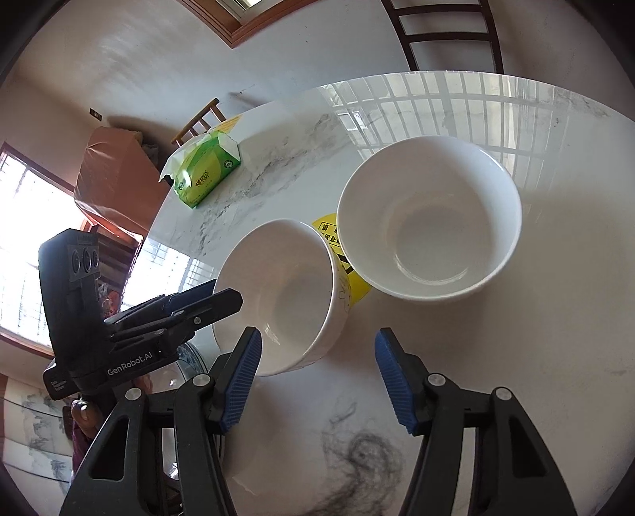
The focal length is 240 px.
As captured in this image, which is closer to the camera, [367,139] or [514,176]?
[514,176]

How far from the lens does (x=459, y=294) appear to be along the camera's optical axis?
10.1 centimetres

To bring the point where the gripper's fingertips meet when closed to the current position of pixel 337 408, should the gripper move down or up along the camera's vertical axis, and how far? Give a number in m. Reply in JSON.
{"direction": "down", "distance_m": 0.072}

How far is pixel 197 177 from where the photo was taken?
367 mm

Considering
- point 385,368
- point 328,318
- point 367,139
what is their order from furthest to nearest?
1. point 367,139
2. point 328,318
3. point 385,368

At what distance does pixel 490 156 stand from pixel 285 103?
426 millimetres

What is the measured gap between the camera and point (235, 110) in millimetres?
1153

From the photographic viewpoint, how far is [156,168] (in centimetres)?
182.5

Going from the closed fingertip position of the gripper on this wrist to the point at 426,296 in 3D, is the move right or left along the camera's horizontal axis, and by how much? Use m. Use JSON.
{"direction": "right", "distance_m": 0.052}

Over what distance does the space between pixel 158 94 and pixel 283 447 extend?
1.887 meters

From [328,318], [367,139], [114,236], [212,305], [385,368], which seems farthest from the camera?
[114,236]

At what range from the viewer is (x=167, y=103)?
1136mm

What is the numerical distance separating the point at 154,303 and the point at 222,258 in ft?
0.441

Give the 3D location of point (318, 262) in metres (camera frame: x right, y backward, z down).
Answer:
(0.001, -0.201, -0.006)

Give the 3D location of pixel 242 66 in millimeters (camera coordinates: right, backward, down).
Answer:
(-352, -825, -968)

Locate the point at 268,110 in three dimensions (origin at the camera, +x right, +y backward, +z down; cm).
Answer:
(-10.0, -42.6, -33.2)

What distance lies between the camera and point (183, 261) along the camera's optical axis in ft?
1.211

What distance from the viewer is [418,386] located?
0.071 metres

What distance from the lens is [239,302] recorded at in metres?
0.172

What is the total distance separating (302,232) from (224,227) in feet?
0.666

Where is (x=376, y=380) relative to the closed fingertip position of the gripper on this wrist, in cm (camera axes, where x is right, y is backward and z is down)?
(4.3, -3.3, 4.5)

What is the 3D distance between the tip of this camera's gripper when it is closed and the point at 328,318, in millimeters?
11

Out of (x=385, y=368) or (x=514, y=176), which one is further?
(x=514, y=176)

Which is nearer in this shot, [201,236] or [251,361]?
[251,361]

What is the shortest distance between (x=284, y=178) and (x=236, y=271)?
158 millimetres

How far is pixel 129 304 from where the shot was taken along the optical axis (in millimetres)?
482

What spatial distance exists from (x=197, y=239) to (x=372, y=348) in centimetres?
32.7
